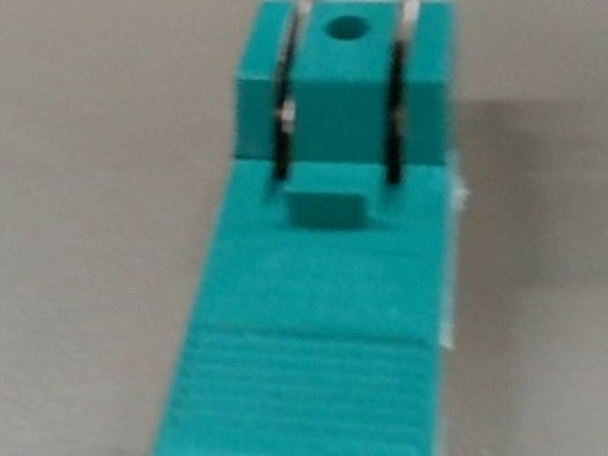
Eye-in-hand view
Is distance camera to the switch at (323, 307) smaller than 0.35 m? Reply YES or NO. YES.
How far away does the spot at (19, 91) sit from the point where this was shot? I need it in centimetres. Roughly 25.6 cm from the viewpoint.
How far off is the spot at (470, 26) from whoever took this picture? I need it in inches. I'd say 10.2 in.
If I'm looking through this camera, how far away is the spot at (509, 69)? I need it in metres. It's 0.243 m away.
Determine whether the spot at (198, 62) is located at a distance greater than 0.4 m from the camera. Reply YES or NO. NO.
